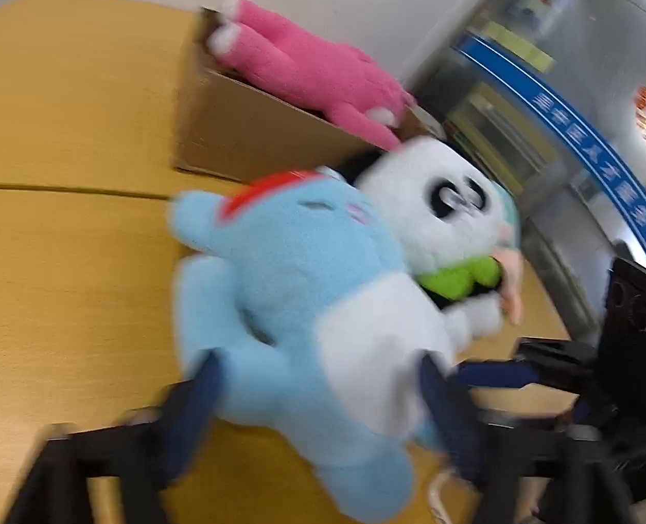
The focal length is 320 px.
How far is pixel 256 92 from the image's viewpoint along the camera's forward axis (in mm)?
224

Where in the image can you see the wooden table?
(41,249)

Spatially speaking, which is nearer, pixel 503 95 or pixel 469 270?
pixel 469 270

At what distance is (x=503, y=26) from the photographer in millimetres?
804

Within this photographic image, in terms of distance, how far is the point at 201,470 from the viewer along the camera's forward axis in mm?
140

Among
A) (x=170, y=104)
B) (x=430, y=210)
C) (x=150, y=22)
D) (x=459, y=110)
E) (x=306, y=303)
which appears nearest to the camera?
(x=306, y=303)

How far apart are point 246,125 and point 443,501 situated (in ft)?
1.218

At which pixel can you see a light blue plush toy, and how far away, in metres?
(303,295), 0.135 metres

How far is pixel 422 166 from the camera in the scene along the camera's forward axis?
0.260m

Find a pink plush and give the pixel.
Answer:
(314,64)

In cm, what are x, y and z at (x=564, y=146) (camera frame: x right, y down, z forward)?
(73.5, -35.5, 71.0)

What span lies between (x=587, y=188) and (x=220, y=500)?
3.440ft

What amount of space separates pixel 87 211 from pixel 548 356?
360mm

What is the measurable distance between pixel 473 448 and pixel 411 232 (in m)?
0.208

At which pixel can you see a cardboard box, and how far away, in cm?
[242, 130], 25.1 cm

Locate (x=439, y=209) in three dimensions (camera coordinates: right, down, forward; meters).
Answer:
(0.100, -0.045, 0.256)

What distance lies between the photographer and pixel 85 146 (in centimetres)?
20.7

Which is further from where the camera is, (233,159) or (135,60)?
(135,60)

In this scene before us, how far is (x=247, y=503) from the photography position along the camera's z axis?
0.462ft

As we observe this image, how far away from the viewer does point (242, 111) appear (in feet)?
0.774

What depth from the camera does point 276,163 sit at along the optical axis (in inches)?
11.51
